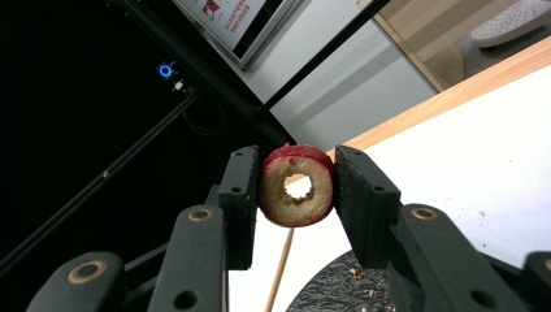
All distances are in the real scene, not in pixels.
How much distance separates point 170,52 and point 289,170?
157.3 cm

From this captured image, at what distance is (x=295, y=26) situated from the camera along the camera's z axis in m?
1.57

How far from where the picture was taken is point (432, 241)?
0.06 meters

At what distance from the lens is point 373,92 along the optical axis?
164.6 centimetres

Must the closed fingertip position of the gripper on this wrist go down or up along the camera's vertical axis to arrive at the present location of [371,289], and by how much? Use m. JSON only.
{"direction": "down", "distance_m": 0.096}

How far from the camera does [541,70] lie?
26.5 centimetres

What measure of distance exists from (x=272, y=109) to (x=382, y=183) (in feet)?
6.49

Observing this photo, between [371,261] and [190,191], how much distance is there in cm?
146.9

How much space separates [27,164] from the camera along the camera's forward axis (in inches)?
43.50

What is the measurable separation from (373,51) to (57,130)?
1.57 meters

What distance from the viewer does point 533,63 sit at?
29.2cm

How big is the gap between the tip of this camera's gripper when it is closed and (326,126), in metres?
1.85

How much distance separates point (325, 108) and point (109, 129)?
1.24 meters

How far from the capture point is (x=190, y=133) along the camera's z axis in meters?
1.56

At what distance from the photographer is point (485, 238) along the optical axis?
193mm

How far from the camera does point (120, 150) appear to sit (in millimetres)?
1313

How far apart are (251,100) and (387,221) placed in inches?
67.50

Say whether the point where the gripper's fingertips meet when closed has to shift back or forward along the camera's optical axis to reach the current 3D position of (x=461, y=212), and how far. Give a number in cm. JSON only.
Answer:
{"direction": "forward", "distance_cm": 11.0}

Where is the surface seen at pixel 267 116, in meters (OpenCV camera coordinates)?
(-0.045, -0.252, 1.771)

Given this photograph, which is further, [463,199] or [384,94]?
[384,94]

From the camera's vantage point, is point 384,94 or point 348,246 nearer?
point 348,246

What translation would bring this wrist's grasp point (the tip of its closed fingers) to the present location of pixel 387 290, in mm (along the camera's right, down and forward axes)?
(75, 91, 95)

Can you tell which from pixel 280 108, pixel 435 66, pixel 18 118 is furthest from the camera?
pixel 280 108

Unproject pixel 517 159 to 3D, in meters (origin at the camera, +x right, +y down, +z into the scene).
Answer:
(0.189, 0.002, 0.217)

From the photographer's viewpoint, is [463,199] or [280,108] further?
[280,108]

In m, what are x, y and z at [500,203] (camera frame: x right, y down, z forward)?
(0.164, 0.034, 0.202)

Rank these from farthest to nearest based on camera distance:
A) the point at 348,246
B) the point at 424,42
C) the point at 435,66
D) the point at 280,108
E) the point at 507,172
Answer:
the point at 280,108 → the point at 435,66 → the point at 424,42 → the point at 348,246 → the point at 507,172
